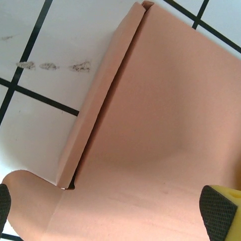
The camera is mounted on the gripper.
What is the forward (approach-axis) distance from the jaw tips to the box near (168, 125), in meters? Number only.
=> 0.030
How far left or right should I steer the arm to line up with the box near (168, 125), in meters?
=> 0.036 to the right
